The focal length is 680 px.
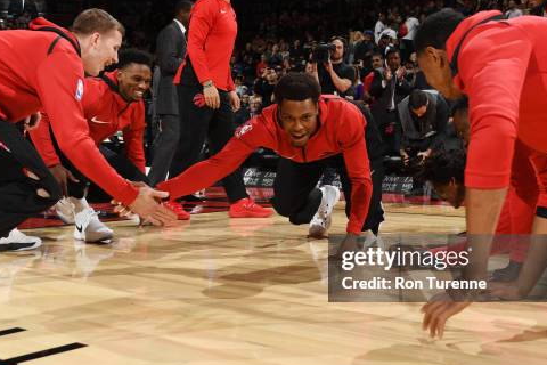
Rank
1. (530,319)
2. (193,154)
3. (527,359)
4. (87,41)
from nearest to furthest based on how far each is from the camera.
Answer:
(527,359)
(530,319)
(87,41)
(193,154)

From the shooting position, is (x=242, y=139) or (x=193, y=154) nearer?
(x=242, y=139)

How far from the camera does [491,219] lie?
1.57m

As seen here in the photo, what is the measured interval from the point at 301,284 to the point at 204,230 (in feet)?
5.51

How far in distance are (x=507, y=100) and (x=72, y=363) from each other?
128 cm

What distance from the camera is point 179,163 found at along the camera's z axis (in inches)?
192

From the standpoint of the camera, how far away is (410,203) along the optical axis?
21.0 feet

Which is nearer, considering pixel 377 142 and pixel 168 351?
pixel 168 351

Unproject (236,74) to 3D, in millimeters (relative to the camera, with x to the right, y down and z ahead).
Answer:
(-674, -1959, 12368)

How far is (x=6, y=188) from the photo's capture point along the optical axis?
2.73 m

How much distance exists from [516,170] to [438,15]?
0.82 m

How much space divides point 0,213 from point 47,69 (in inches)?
24.0

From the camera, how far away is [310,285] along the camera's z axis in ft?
9.52

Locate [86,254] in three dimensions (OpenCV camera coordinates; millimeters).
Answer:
(-993, 383, 3582)

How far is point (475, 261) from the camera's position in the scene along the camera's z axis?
1.62m

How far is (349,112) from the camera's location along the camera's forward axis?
339 centimetres

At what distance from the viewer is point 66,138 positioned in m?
2.55

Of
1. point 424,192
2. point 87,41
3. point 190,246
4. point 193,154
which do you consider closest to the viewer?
point 87,41

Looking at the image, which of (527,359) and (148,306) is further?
(148,306)

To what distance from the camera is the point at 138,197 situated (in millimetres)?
2537

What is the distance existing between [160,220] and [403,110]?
14.6ft

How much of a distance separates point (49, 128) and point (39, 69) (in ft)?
4.89

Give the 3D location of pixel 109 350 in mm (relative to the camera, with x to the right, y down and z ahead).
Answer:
(-465, 478, 1921)
